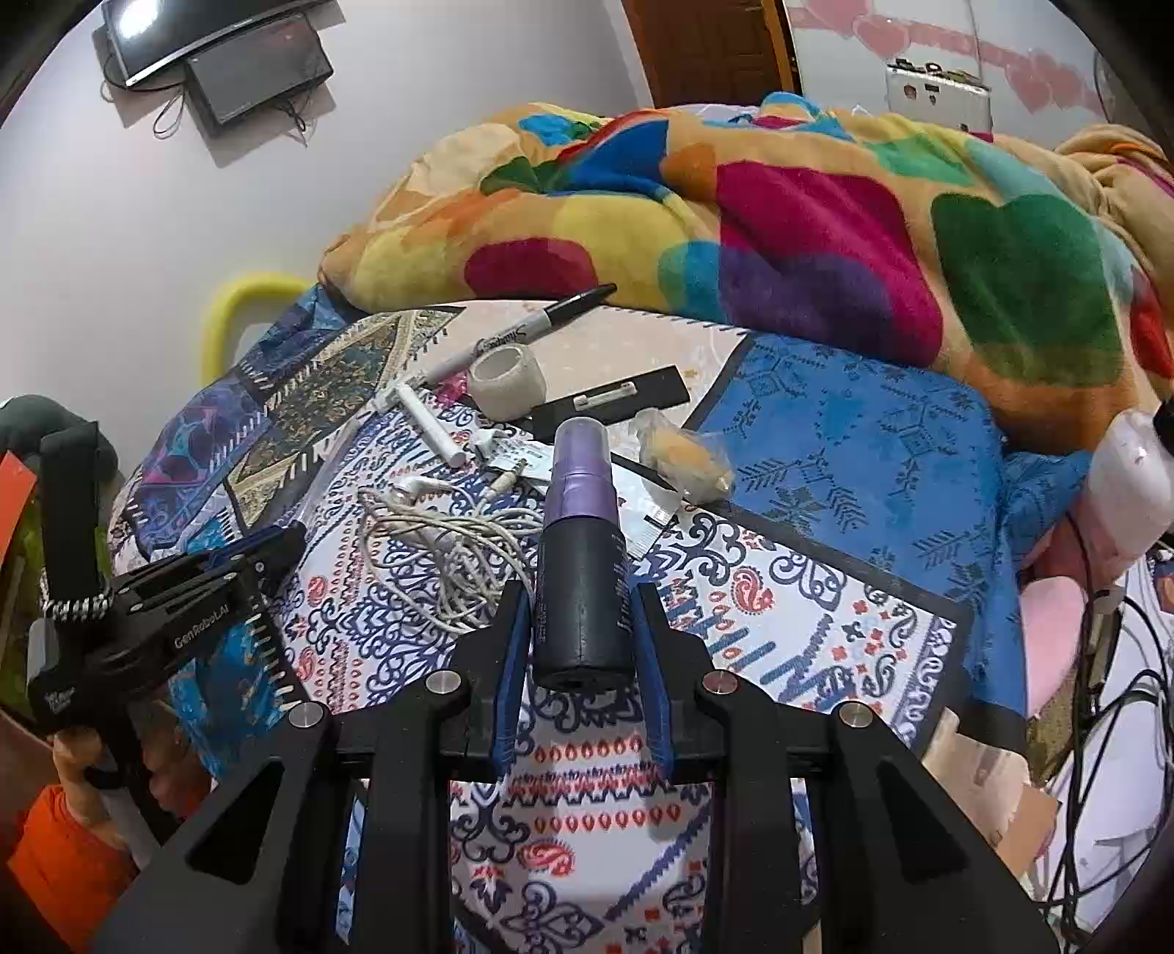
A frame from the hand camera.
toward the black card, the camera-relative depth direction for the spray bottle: farther
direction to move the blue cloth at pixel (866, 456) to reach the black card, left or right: left
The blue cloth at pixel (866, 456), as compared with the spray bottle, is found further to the right in the image.
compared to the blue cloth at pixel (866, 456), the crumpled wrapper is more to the left in this shot.
